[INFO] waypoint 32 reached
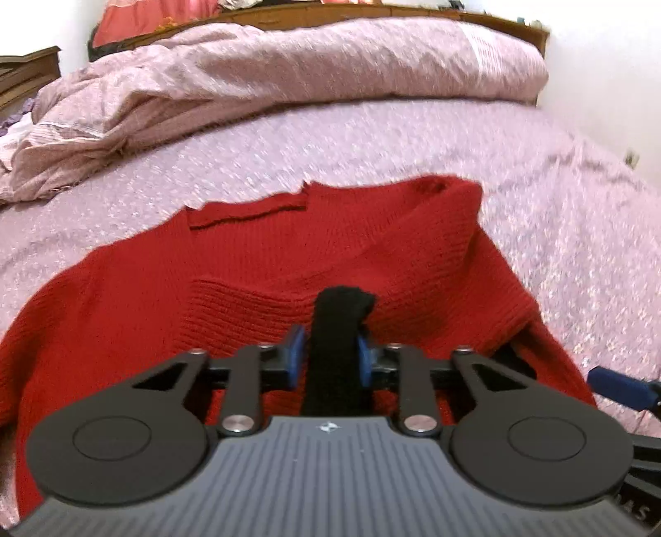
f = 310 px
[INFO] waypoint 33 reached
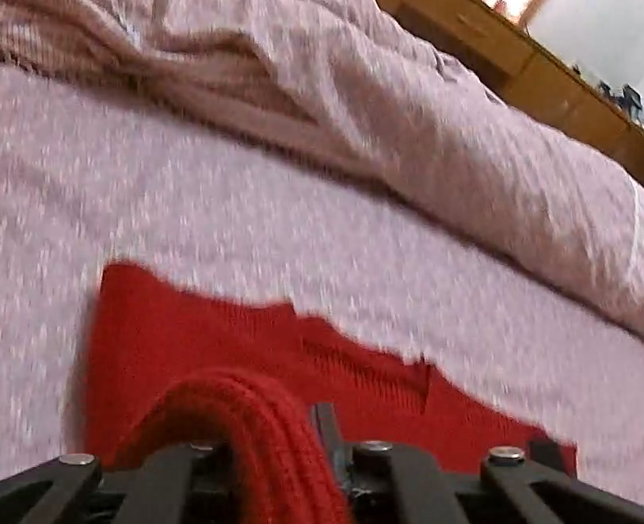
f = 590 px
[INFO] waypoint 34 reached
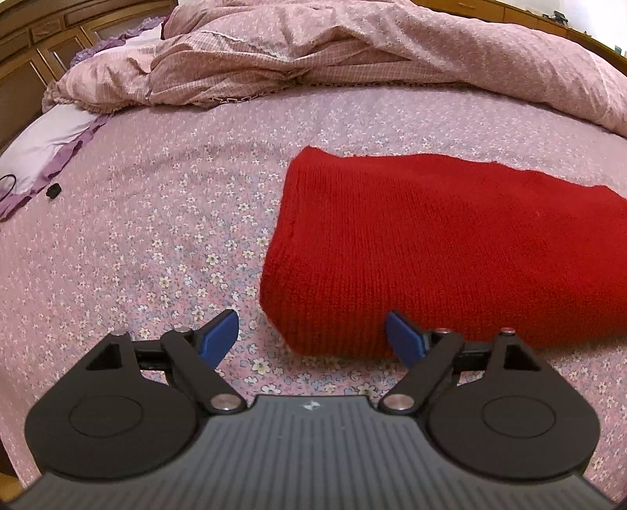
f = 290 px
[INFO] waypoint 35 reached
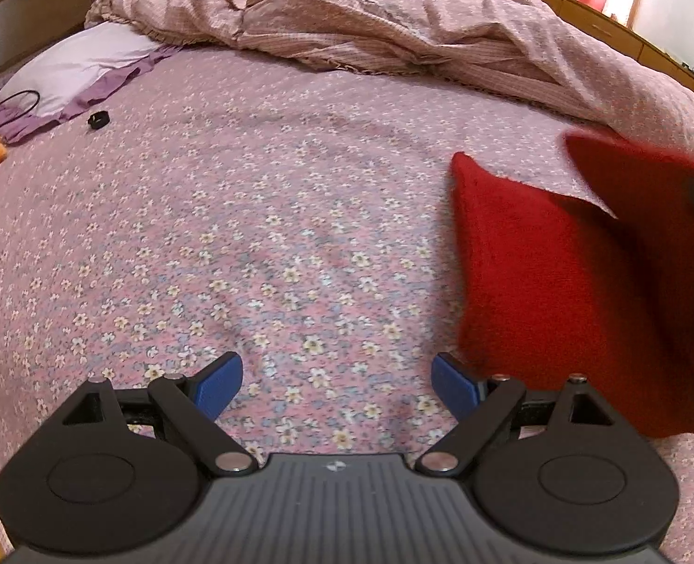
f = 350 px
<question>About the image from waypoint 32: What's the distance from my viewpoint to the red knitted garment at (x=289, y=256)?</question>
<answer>Close to 252mm.</answer>
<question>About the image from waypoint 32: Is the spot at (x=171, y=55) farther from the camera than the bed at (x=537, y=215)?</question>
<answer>Yes.</answer>
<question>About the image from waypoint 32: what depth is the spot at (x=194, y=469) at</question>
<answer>It's about 44mm away.</answer>
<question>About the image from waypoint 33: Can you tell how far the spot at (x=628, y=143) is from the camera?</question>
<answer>Depth: 2174mm.</answer>
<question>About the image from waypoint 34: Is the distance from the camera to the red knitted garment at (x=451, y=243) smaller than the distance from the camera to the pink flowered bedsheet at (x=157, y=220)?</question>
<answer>Yes.</answer>
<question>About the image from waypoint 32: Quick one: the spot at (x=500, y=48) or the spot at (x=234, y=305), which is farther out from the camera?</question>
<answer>The spot at (x=500, y=48), I'd say.</answer>
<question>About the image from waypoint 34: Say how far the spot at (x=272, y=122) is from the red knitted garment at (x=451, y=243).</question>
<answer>Around 334mm, point to point.</answer>
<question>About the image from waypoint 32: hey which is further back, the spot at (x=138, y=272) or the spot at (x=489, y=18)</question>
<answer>The spot at (x=489, y=18) is the more distant one.</answer>
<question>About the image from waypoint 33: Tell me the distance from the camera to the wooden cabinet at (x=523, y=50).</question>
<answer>2337mm from the camera.</answer>
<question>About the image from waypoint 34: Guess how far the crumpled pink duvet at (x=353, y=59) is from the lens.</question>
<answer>Looks like 454mm.</answer>
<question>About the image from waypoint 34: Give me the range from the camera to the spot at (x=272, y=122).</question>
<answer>It's roughly 415mm from the lens.</answer>
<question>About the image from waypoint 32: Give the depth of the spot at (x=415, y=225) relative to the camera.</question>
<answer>The depth is 196mm.</answer>
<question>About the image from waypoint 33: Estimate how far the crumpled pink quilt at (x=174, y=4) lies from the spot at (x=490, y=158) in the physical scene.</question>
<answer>It comes to 441mm.</answer>
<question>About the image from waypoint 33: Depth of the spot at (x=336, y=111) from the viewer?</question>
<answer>That's 684mm.</answer>
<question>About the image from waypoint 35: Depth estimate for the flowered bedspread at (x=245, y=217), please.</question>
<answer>It's 247mm away.</answer>
